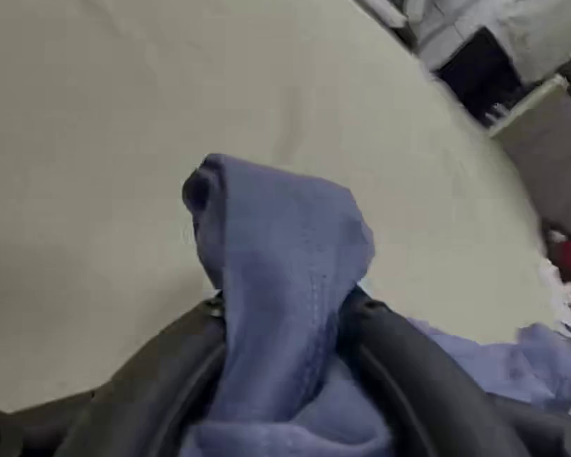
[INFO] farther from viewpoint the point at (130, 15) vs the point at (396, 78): The point at (396, 78)
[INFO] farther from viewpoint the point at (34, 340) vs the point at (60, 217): The point at (60, 217)
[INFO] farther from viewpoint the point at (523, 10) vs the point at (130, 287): The point at (523, 10)
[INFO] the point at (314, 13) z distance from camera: 602 mm
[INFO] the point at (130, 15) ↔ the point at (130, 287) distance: 205 mm
